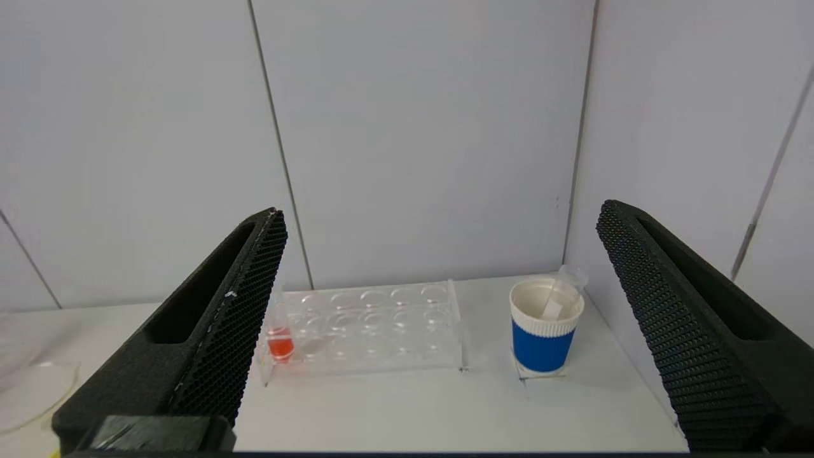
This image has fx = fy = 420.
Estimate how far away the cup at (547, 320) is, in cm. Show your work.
Actual span ~ 10.5 cm
Endpoints: (545, 277), (551, 372)
Span in pixels = sqrt((551 - 545)**2 + (372 - 277)**2) = 95 px
Depth = focal length * actual span / span in pixels = 420 * 10.5 / 95 = 46.4 cm
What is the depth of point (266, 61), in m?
0.49
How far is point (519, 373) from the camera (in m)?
0.47
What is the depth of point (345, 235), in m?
0.61
